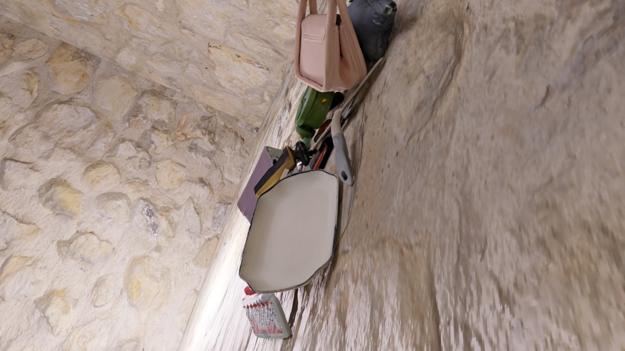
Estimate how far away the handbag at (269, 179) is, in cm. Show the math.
Opposite edges: (289, 147), (239, 209)
Real span across the view ≈ 21.0 cm
Span in the image = √((289 - 239)² + (209 - 147)²) = 80 px
Focal length ≈ 450 px
Depth = focal length × real span / span in the image = 450 × 21.0 / 80 = 118.1 cm
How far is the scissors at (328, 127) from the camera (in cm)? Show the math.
Opposite edges: (362, 81), (313, 169)
Real span across the view ≈ 21.6 cm
Span in the image = √((362 - 313)² + (169 - 81)²) = 101 px
Depth = focal length × real span / span in the image = 450 × 21.6 / 101 = 96.2 cm
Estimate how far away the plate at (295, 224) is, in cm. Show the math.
Opposite edges: (289, 175), (289, 290)
Real span across the view ≈ 18.9 cm
Span in the image = 290 - 175 = 115 px
Depth = focal length × real span / span in the image = 450 × 18.9 / 115 = 74.0 cm
